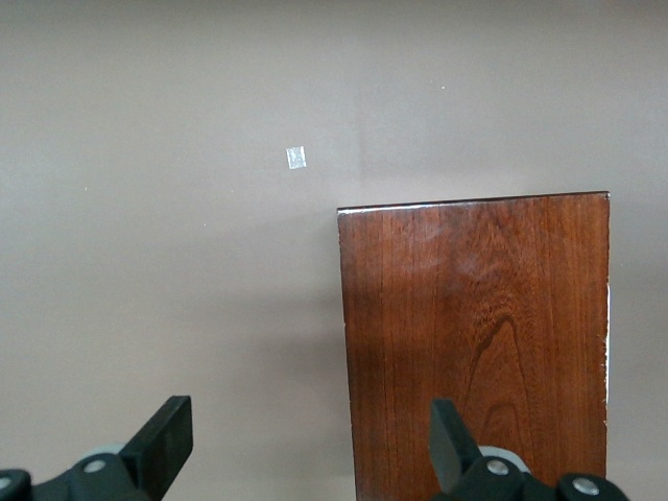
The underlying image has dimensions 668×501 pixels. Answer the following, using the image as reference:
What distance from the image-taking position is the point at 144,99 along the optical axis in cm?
57.2

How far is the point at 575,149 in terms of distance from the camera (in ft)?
1.88

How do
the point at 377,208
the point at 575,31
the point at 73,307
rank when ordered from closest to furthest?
the point at 377,208
the point at 575,31
the point at 73,307

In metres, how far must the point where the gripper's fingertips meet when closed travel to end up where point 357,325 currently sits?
0.23

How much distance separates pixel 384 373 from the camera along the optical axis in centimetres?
39.7

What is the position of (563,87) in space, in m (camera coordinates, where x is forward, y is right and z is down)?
(0.562, 0.317, -0.235)

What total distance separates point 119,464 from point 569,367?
0.41m

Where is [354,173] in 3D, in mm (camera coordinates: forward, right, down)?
(581, 24, -116)

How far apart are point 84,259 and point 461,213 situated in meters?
0.55

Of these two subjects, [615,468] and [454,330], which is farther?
[615,468]

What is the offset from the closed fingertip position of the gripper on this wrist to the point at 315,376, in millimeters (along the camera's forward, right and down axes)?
(453, -23, 123)

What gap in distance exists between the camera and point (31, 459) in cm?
64.2

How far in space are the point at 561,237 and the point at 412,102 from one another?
0.29 m

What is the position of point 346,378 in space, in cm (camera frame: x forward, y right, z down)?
(61.6, 1.3, 18.8)

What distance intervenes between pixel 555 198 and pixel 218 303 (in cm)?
46.3

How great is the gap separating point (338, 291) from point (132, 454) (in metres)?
0.49

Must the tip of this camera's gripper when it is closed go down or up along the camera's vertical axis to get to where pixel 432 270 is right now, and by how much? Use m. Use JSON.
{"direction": "up", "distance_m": 0.047}

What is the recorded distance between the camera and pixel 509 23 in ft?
1.82

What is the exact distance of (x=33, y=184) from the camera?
1.934 ft

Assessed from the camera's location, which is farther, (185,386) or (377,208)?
(185,386)

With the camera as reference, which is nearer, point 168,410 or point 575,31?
point 168,410

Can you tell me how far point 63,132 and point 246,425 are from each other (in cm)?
51.4

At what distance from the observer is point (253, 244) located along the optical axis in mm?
595

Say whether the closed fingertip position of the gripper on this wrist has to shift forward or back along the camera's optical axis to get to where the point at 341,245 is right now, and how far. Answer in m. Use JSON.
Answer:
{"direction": "forward", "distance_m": 0.218}

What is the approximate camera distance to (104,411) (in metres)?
0.63

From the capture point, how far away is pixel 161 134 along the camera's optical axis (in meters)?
0.58

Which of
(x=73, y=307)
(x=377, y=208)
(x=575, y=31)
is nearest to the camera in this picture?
(x=377, y=208)
